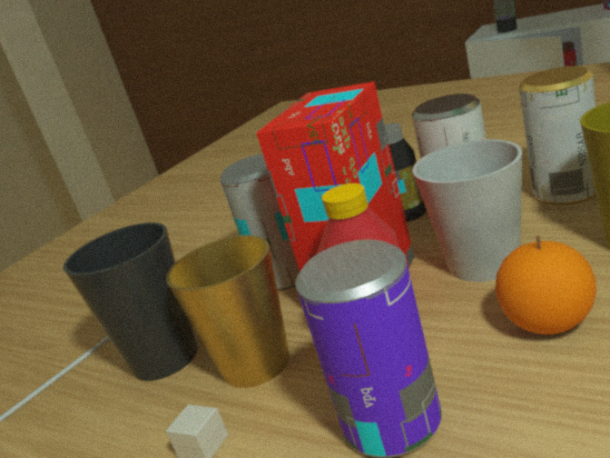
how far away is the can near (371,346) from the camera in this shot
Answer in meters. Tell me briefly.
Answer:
0.348 m, roughly.
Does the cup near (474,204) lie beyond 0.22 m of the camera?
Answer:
yes
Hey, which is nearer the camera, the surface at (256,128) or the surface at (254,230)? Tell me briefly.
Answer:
The surface at (254,230).
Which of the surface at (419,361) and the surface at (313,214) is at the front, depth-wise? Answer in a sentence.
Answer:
It's the surface at (419,361).
